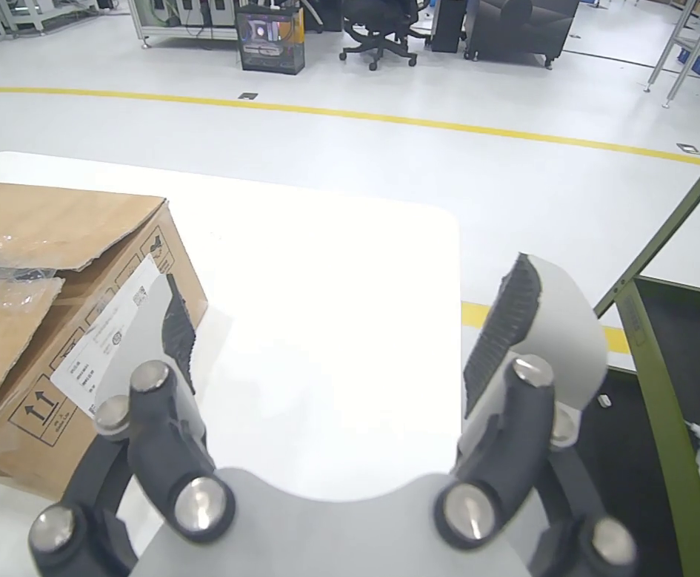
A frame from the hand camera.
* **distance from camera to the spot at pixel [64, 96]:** 2.356 metres.
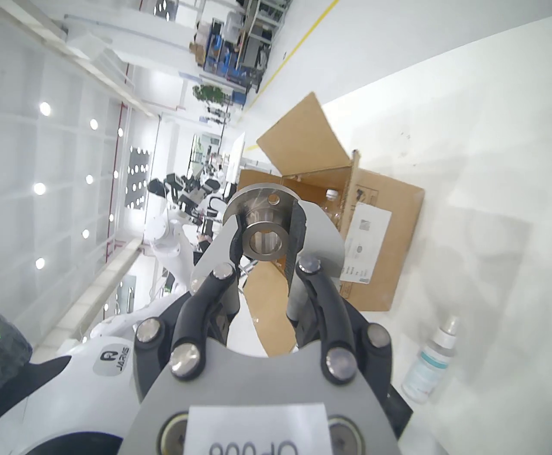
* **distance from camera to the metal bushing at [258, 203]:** 0.125 metres.
